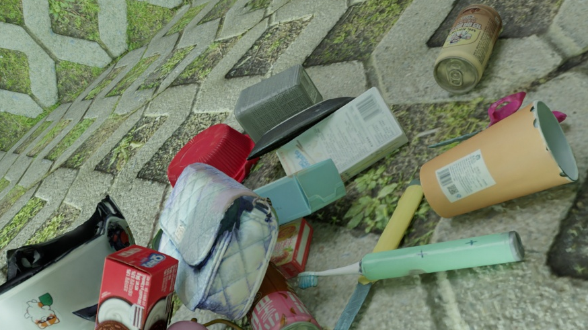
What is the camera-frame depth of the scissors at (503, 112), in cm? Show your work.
Edges: (428, 146), (565, 119)
Physical size across the view: about 13.6 cm
Size in the image = sqrt((565 - 428)^2 + (146 - 119)^2) = 140 px
Focal length: about 620 px
Depth = focal length * physical size / size in the image = 620 * 13.6 / 140 = 60.2 cm
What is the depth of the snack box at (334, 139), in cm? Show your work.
Edges: (287, 175), (390, 108)
Physical size across the view: about 15.7 cm
Size in the image = sqrt((390 - 287)^2 + (175 - 108)^2) = 123 px
Depth = focal length * physical size / size in the image = 620 * 15.7 / 123 = 79.1 cm
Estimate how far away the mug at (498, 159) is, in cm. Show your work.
Edges: (420, 186), (565, 137)
Physical size across the view: about 14.1 cm
Size in the image = sqrt((565 - 420)^2 + (186 - 137)^2) = 153 px
Depth = focal length * physical size / size in the image = 620 * 14.1 / 153 = 57.1 cm
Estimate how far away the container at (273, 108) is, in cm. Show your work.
Edges: (238, 123), (311, 78)
Physical size across the view: about 13.7 cm
Size in the image = sqrt((311 - 238)^2 + (123 - 78)^2) = 86 px
Depth = focal length * physical size / size in the image = 620 * 13.7 / 86 = 98.8 cm
